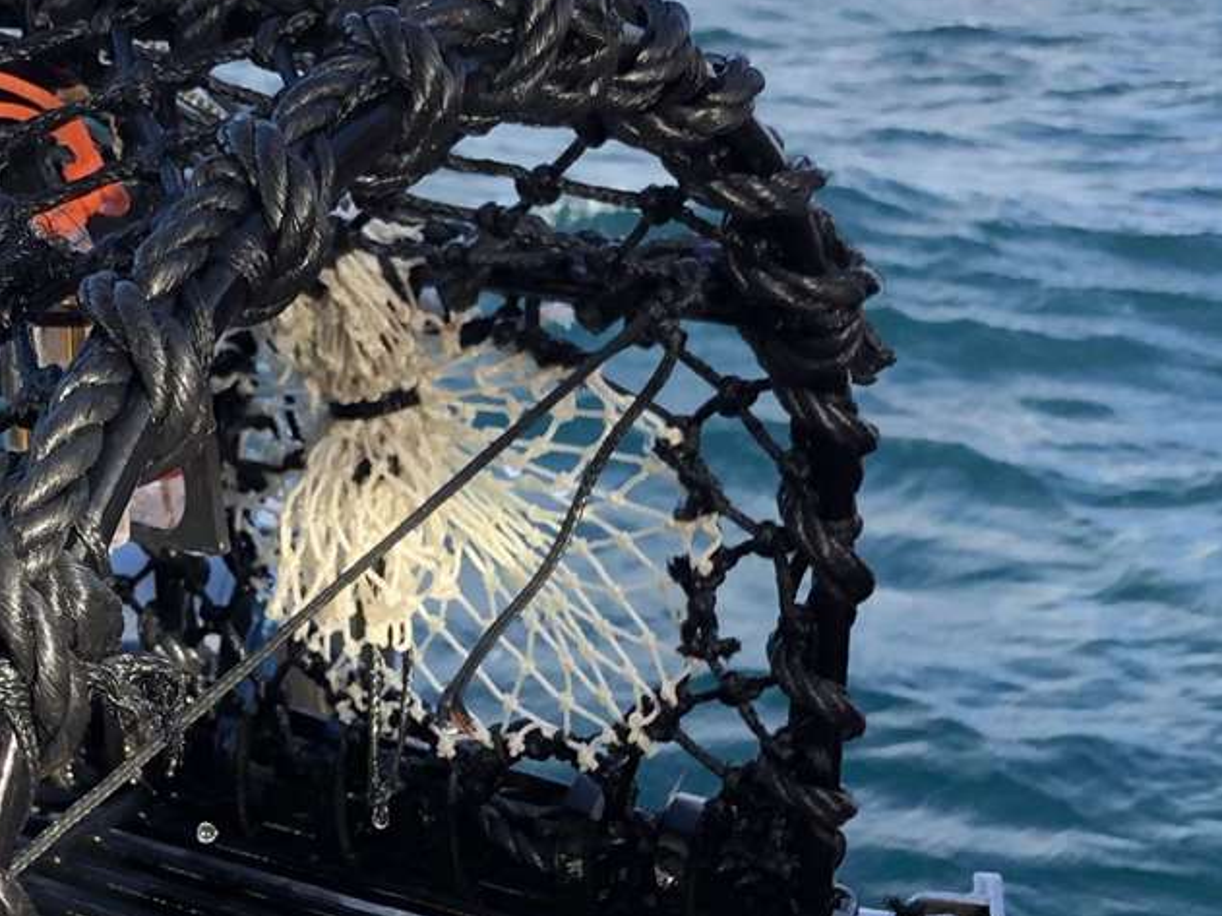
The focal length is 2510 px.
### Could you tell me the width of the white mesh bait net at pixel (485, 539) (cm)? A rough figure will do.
Approx. 16 cm.

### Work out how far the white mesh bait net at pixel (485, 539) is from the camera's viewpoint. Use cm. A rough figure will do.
Approx. 92 cm.

